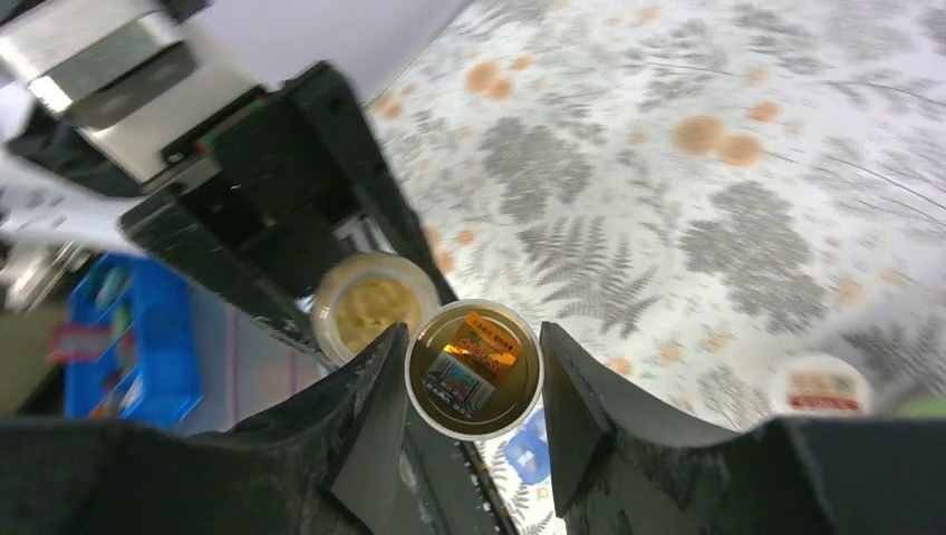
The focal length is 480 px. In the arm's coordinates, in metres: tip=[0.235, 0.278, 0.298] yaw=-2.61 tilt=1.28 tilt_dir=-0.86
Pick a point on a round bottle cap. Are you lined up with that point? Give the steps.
Round bottle cap: at (819, 387)
Where the gripper would land if lowered vertically: (474, 332)
Offset right in the image ≈ 0.097 m
Offset up in the image ≈ -0.005 m
Image right, in the arm's axes = (cos(yaw), sin(yaw)) = (cos(-2.61), sin(-2.61)) = (-0.862, -0.507)
Image up, in the arm's axes = (-sin(yaw), cos(yaw)) = (0.507, -0.862)
Move = offset right × image right + offset up × image up = 0.097 × (-0.862, -0.507) + (-0.005) × (0.507, -0.862) = (-0.086, -0.045) m
Goal = tip + move = (0.235, 0.278) + (-0.086, -0.045) = (0.149, 0.233) m
Distance to move = √((-0.086)² + (-0.045)²) = 0.097 m
Lined up (within 0.02 m)? 0.097 ≥ 0.02, so no
